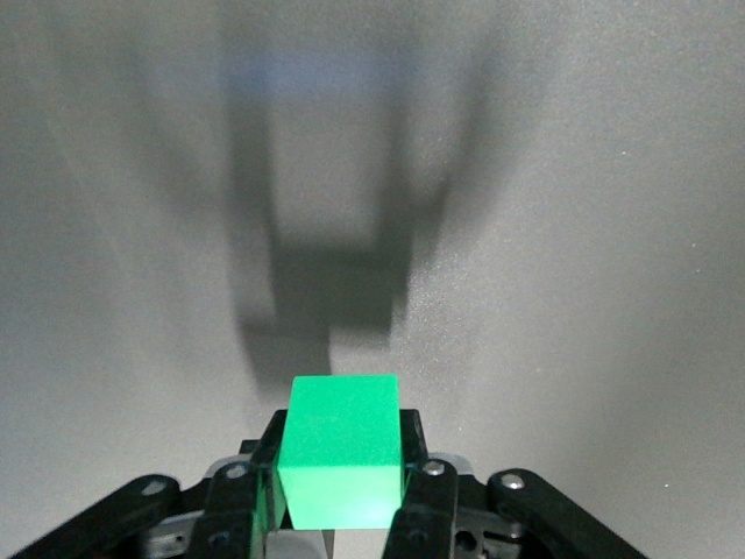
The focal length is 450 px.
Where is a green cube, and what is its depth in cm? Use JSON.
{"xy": [340, 468], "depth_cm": 12.3}
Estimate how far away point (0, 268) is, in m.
0.174
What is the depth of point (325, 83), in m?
0.130
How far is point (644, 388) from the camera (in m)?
0.191
